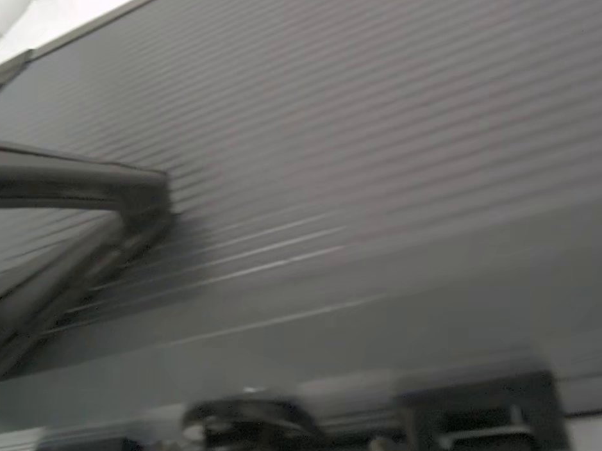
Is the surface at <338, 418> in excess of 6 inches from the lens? no
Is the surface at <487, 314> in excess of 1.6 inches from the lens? yes
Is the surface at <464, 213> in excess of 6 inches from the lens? no
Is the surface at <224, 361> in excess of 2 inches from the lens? yes
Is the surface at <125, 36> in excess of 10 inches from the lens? no
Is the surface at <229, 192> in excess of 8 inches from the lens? no
